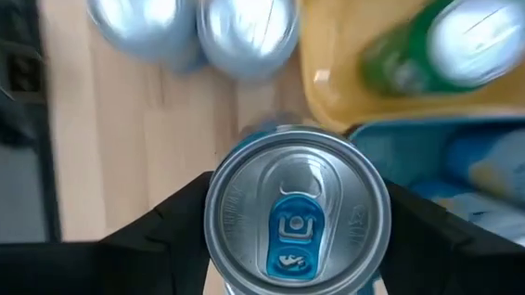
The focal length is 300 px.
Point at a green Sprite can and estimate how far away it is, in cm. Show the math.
Location: (444, 53)
Edges: (423, 10), (479, 86)
Apparent size = sqrt((479 - 423)^2 + (86 - 10)^2) = 94 px
Real size ≈ 5.7 cm
Depth = focal length * real size / apparent size = 300 * 5.7 / 94 = 18.2 cm
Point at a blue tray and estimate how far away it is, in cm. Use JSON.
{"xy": [402, 145], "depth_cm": 29.3}
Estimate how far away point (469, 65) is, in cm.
16.9
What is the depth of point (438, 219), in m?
0.070
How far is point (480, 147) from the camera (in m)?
0.257
